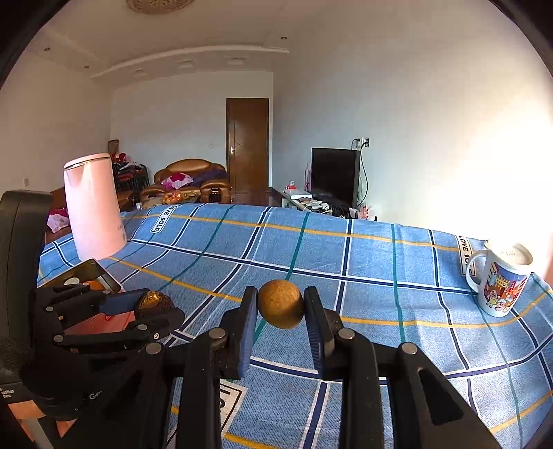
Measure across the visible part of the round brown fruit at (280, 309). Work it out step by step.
Real span: about 2.7 cm
Edges: (280, 279), (280, 328)
Span in the image = 328 - 279 = 49 px
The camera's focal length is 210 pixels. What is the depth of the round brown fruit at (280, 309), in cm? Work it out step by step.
Distance from the camera = focal length * real span / span in the image = 210 * 2.7 / 49 = 11.6 cm
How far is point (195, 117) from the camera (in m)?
3.45
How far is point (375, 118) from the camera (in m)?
1.28
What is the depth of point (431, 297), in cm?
23.9
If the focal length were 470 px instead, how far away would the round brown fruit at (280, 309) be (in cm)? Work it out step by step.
Distance from the camera = focal length * real span / span in the image = 470 * 2.7 / 49 = 25.9 cm
